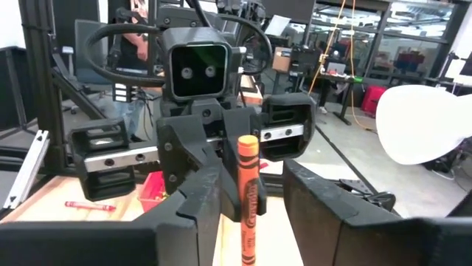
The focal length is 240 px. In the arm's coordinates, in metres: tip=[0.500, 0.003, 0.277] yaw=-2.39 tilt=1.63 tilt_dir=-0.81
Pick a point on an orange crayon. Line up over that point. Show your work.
Orange crayon: pixel (248, 141)
Where the gripper would land: (254, 185)
Offset right in the image ~ -0.007 m
Offset up in the image ~ -0.003 m
Image right, in the arm's axes = (cos(yaw), sin(yaw)) = (cos(-2.39), sin(-2.39)) = (-0.731, -0.683)
Image up, in the arm's axes = (-sin(yaw), cos(yaw)) = (0.683, -0.731)
Move = offset right * image right + offset up * image up = -0.007 * (-0.731, -0.683) + (-0.003) * (0.683, -0.731) = (0.003, 0.007) m
Goal = tip + move = (0.500, 0.003) + (0.003, 0.007) = (0.503, 0.010) m
Length of the move = sqrt(0.003**2 + 0.007**2) = 0.008 m
Already lined up (within 0.02 m)? 0.008 < 0.02, so yes
